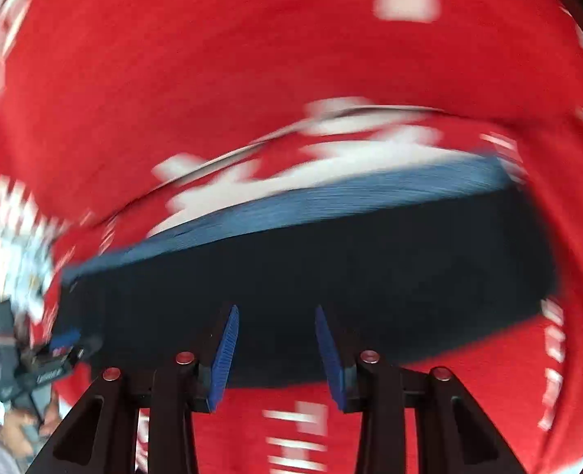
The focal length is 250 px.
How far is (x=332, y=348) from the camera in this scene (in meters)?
0.09

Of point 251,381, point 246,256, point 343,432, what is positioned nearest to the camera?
point 343,432

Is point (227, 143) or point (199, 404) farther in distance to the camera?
point (227, 143)

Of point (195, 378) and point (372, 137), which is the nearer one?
point (195, 378)

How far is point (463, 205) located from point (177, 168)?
0.30 metres

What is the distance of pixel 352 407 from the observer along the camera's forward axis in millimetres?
65

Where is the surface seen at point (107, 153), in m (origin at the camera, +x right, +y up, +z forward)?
(-0.213, 0.100, 0.225)

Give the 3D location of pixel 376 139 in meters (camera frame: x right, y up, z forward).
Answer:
(0.089, 0.101, 0.239)

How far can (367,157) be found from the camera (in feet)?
0.77

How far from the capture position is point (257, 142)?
0.26 metres

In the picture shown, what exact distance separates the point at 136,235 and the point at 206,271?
174 mm

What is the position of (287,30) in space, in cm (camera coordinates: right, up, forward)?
(0.0, 15.4, 14.1)

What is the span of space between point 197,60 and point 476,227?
27.0cm

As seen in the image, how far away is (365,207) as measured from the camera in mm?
217

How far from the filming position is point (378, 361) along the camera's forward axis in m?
0.07

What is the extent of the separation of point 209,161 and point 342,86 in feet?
0.55

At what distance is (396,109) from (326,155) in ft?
0.30

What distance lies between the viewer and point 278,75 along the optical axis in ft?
0.58

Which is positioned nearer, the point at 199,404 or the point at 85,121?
the point at 199,404

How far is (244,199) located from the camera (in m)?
0.27

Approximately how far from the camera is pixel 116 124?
194mm

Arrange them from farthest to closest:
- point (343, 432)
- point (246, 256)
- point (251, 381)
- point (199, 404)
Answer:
point (246, 256)
point (251, 381)
point (343, 432)
point (199, 404)
